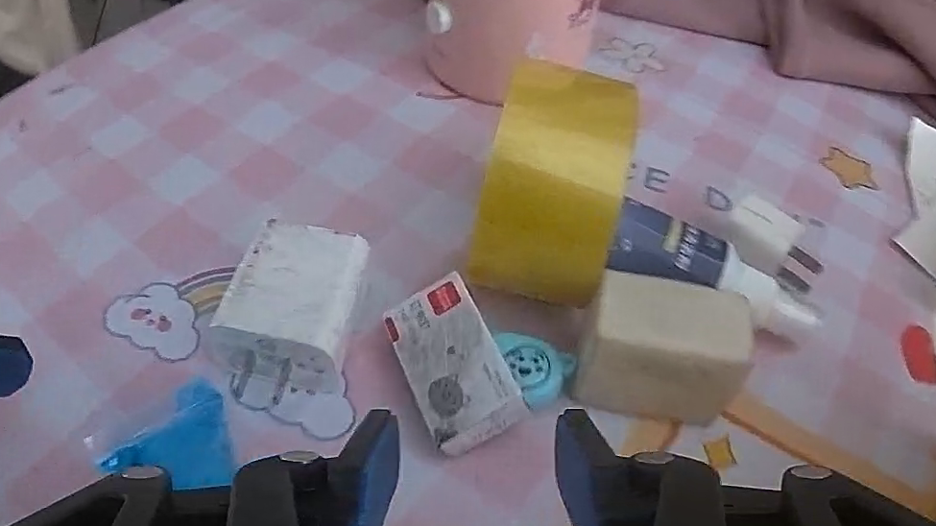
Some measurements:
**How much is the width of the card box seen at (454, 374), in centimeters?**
About 3.1 cm

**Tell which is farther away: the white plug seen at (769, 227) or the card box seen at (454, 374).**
The white plug

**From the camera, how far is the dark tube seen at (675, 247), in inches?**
About 9.8 in

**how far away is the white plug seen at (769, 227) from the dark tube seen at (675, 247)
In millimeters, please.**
About 54 mm

